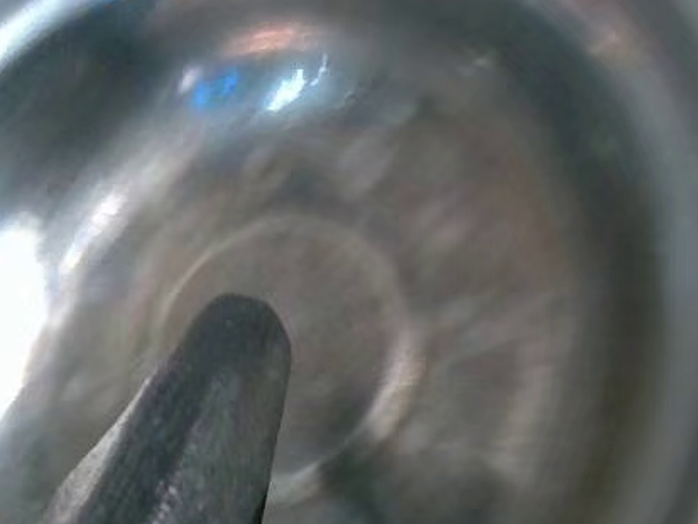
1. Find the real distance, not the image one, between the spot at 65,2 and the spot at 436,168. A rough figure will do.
8 cm.
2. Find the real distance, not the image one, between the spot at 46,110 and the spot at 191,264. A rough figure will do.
4 cm.
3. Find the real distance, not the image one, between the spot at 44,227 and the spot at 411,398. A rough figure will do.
8 cm.
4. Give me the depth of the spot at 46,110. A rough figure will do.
14 cm.
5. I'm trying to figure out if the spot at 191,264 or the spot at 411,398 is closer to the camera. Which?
The spot at 411,398.
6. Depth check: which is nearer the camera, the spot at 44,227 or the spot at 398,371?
The spot at 398,371.
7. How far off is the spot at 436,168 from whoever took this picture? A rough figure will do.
13 cm.
